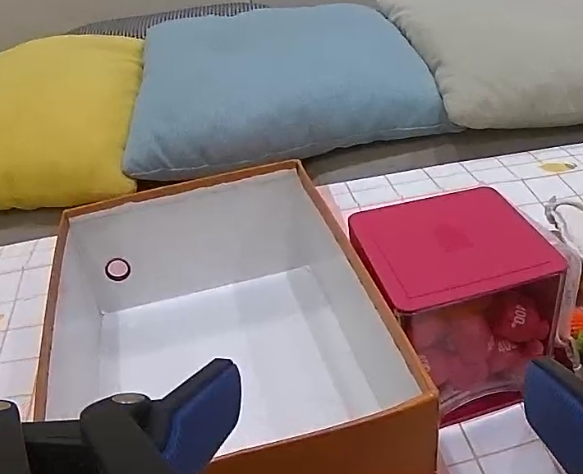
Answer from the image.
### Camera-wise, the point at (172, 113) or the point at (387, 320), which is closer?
The point at (387, 320)

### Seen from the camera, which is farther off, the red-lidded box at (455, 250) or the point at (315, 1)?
The point at (315, 1)

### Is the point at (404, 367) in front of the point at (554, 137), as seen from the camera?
Yes

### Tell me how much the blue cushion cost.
Can't tell from the photo.

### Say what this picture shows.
An open, empty box with a white inside and orange-brown edges sits beside a clear container with a red lid, with cushions behind them and dark gripper fingers in front.

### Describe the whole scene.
An open box with a white interior stands on a white surface with a grid pattern, next to a clear, red-lidded container holding reddish items. Yellow, light blue and pale grey cushions are lined up behind them. Black and blue gripper fingers reach in at the bottom of the view.

